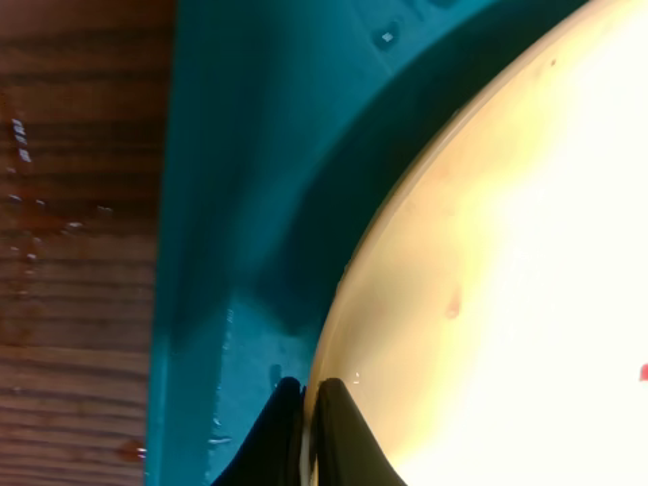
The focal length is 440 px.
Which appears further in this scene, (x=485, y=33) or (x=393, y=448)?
(x=393, y=448)

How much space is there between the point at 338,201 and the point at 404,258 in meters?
0.020

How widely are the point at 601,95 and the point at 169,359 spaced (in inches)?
4.56

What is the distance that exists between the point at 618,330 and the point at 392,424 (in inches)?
2.60

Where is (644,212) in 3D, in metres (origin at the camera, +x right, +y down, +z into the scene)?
(0.076, -0.007, 0.106)

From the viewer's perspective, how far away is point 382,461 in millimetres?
61

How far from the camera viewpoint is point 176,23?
0.082 metres

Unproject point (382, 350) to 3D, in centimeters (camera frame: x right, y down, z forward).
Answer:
(1.4, 2.6, 10.8)

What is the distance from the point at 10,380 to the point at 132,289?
43 mm

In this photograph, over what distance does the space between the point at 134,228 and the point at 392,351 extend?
0.221 ft

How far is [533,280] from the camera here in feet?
0.359

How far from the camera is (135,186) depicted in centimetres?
9.3

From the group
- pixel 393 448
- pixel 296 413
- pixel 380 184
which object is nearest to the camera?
pixel 296 413

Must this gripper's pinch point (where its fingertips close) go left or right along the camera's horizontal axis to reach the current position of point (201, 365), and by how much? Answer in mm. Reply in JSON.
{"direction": "left", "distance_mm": 27}

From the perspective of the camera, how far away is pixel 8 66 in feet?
0.267

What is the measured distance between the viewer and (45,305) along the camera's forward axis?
102mm

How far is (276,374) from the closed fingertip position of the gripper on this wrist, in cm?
1.9

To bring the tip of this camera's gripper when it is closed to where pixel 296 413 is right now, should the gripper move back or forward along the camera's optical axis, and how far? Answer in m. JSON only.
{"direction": "back", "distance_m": 0.019}

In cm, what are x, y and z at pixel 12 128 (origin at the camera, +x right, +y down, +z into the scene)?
(-6.3, -2.3, 8.6)

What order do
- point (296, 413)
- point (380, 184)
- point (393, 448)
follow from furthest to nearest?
point (393, 448) → point (380, 184) → point (296, 413)

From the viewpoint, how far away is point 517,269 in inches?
4.22

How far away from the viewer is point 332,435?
68 mm

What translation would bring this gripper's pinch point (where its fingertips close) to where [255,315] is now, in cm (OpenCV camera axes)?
(-1.3, -1.7, 1.1)

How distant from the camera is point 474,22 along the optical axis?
0.282 ft

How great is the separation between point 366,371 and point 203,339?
1.62 inches

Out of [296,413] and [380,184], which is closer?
[296,413]

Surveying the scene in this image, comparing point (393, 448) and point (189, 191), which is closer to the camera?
point (189, 191)
